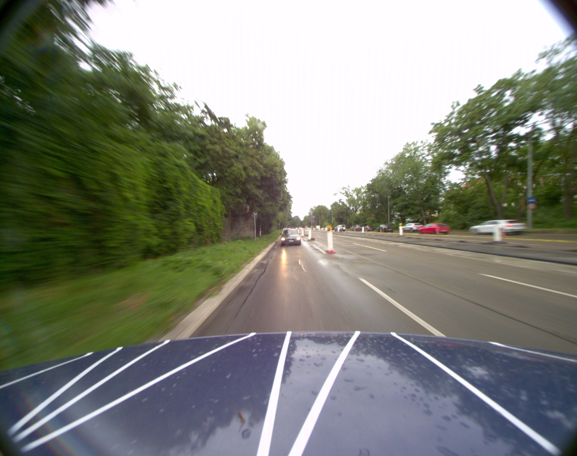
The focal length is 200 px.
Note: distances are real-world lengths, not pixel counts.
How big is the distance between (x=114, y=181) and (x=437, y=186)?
151 feet

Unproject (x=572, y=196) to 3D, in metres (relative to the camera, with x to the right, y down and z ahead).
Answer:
(26.05, -3.12, 18.64)

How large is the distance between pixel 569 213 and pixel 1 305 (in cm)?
3528

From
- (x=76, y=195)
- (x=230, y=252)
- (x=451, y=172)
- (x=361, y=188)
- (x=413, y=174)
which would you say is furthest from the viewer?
(x=361, y=188)

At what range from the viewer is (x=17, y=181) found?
420 centimetres

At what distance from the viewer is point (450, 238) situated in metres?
17.7

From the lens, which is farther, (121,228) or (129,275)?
(121,228)

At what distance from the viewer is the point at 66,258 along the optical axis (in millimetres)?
4931

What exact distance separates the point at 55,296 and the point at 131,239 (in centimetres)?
293

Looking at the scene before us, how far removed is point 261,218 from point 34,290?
19.6 meters

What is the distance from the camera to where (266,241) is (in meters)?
20.8

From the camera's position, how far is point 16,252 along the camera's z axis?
4.14 m

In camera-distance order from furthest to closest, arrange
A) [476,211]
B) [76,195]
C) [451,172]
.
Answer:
[451,172], [476,211], [76,195]

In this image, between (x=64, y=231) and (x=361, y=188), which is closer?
(x=64, y=231)

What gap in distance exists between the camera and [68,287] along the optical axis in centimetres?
499

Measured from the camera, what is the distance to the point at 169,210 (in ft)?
29.7

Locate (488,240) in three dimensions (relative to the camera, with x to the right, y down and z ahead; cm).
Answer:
(1511, 76, 1535)

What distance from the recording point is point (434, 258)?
29.8ft

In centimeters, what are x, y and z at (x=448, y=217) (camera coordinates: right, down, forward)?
(2523, -208, 3217)

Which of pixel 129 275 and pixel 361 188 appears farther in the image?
pixel 361 188

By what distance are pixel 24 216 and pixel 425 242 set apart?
20022 mm

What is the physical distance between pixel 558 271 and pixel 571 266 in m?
1.21

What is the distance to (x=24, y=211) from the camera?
167 inches
